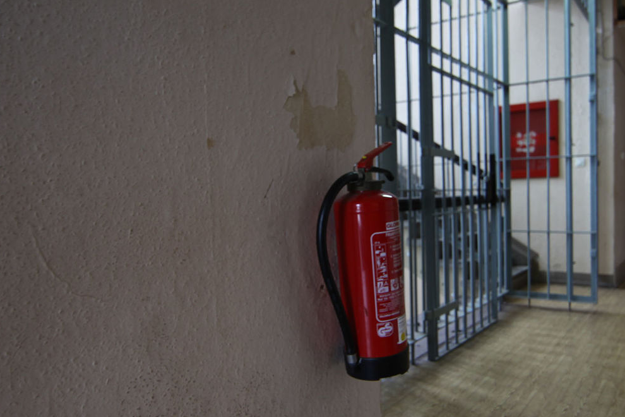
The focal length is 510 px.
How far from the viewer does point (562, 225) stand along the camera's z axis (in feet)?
17.3

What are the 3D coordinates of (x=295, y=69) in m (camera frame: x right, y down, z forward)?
(-0.03, -0.36, 1.36)

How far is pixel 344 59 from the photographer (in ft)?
4.98

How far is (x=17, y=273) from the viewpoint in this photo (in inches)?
33.6

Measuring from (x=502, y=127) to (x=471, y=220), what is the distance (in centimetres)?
134

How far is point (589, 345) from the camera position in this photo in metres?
3.39

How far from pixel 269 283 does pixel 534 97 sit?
17.1ft

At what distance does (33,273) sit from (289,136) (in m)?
0.67

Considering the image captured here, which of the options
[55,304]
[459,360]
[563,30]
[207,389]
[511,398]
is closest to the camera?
[55,304]

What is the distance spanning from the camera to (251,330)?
1213 millimetres

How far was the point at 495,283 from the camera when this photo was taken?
13.2 ft

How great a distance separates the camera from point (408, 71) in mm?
3325

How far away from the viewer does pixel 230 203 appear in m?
1.17

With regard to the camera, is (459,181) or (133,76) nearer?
(133,76)

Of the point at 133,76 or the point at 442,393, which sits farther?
the point at 442,393

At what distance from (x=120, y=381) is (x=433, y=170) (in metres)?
2.65

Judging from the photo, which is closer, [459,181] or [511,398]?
[511,398]

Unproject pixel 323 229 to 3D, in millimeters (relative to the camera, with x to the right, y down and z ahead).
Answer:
(36, 56, 1294)

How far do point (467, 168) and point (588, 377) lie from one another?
72.6 inches

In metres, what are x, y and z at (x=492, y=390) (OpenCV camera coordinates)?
(1.01, 1.02, 2.72)

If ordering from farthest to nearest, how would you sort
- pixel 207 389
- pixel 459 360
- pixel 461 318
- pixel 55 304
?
pixel 461 318 → pixel 459 360 → pixel 207 389 → pixel 55 304

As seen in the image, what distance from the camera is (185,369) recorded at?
1070 millimetres

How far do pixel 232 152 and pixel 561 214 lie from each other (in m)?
5.06
